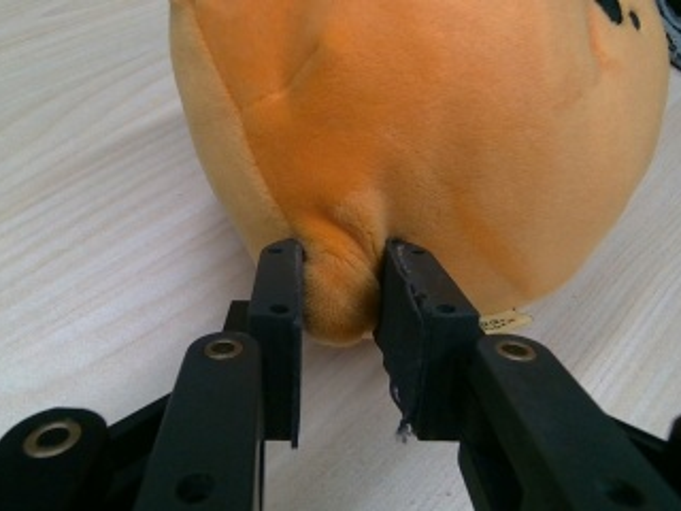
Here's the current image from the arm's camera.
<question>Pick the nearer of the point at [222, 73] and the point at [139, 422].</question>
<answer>point at [139, 422]</answer>
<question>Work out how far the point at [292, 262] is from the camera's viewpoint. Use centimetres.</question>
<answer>9.0</answer>
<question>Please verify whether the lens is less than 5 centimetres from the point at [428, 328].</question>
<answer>No.</answer>
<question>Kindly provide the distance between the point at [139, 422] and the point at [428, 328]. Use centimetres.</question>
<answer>4.6</answer>
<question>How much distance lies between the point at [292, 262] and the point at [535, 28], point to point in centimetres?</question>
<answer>7.8</answer>
